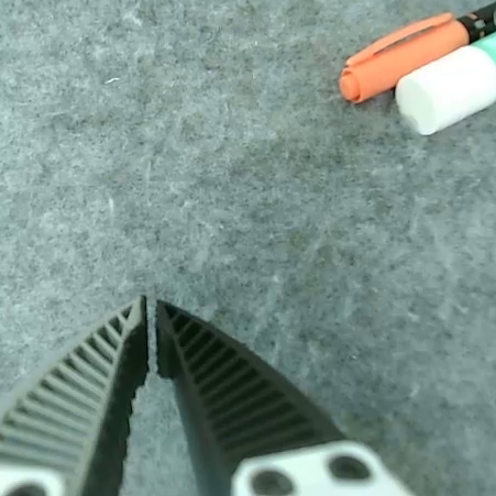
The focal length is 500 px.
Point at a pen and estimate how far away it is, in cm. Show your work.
Position in the image: (372, 72)
Opposite edges: (430, 19), (448, 53)
Size in the image = sqrt((448 - 430)^2 + (53 - 19)^2) = 38 px
Real size ≈ 1.2 cm
Distance from the camera = focal length * real size / size in the image = 500 * 1.2 / 38 = 15.8 cm
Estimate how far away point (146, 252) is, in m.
0.156
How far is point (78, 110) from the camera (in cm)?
17.0
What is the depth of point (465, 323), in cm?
14.3
